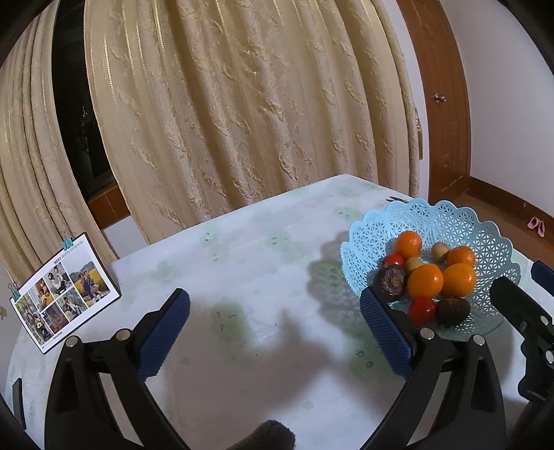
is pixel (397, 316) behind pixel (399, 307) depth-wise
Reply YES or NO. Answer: NO
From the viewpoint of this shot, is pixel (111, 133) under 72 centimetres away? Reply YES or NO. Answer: YES
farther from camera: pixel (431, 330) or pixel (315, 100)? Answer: pixel (315, 100)
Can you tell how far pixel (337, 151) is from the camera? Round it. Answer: 71 centimetres
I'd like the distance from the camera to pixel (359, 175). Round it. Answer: 81 centimetres
